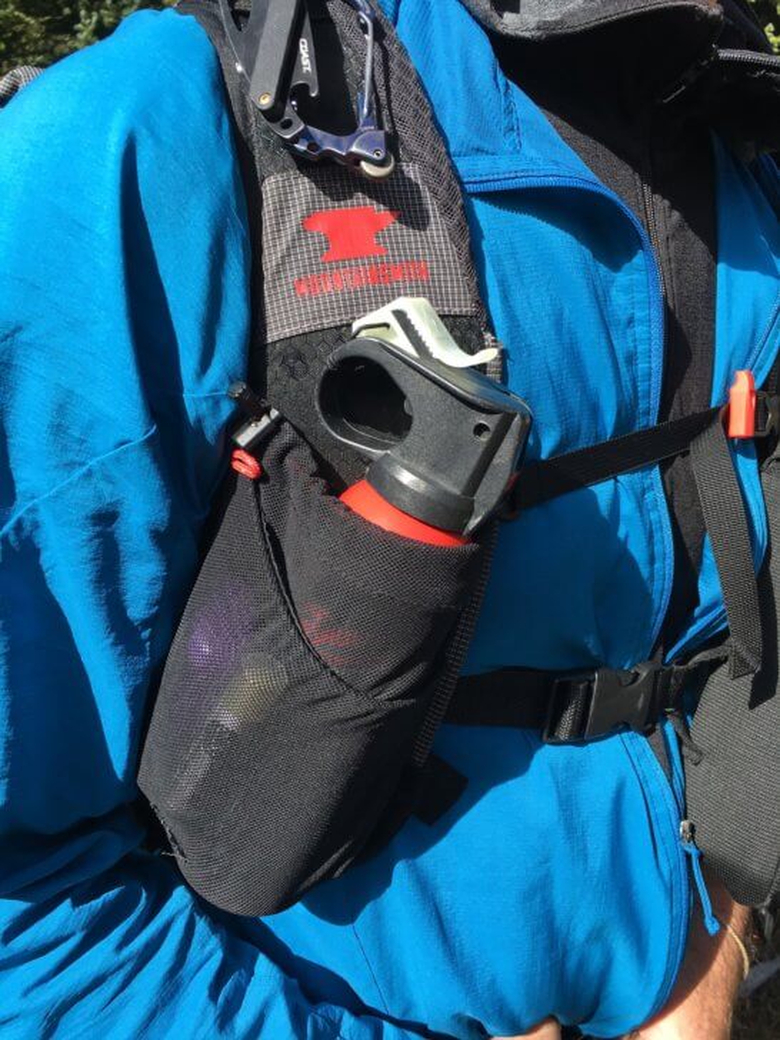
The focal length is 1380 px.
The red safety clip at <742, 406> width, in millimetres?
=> Close to 11 mm.
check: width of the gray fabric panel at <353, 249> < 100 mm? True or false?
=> true
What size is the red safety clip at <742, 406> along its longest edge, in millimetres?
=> Somewhere around 30 mm.
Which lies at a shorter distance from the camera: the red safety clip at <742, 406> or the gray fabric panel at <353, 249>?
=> The gray fabric panel is nearer the lens.
